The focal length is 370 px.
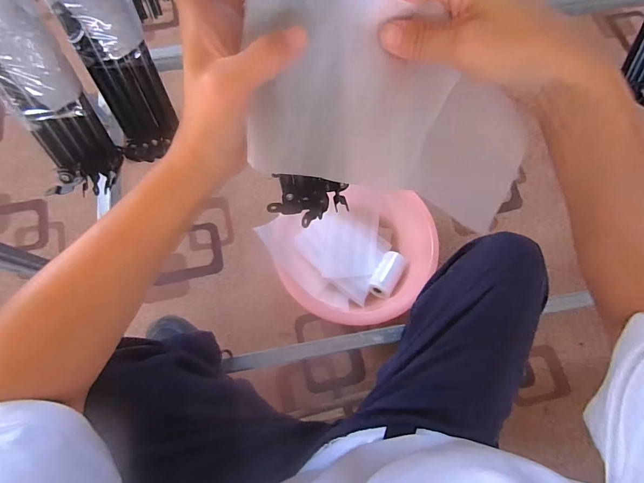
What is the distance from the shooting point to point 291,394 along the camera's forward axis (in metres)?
0.836

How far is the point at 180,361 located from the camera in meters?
0.377

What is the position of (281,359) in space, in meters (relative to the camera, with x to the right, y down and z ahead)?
(-0.078, 0.229, 0.711)

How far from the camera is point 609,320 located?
274 millimetres

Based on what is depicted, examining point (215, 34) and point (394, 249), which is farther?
point (394, 249)

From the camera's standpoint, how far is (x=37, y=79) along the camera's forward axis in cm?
26.5

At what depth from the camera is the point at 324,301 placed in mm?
822

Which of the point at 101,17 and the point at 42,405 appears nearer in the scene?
the point at 42,405

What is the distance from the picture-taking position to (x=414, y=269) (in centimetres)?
86.8

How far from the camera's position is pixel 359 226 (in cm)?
92.4

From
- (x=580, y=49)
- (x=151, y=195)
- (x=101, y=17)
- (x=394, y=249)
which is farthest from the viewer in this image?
(x=394, y=249)

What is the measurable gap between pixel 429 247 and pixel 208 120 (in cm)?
71.9

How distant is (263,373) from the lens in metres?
0.863

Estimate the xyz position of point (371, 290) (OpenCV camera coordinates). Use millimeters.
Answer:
(118, 118, 873)

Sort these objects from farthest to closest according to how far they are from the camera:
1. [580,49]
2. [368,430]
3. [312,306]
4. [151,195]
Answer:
[312,306] > [368,430] > [151,195] > [580,49]

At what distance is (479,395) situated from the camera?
47.5 centimetres

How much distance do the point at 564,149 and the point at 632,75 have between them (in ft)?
0.687

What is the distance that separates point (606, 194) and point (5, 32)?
39.3 cm

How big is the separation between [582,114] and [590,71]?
0.92 inches

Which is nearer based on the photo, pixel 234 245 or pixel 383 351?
pixel 383 351

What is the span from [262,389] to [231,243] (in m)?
0.366

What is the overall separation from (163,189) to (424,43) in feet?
0.569

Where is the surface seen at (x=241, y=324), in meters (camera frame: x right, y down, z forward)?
(-0.201, 0.209, 0.916)
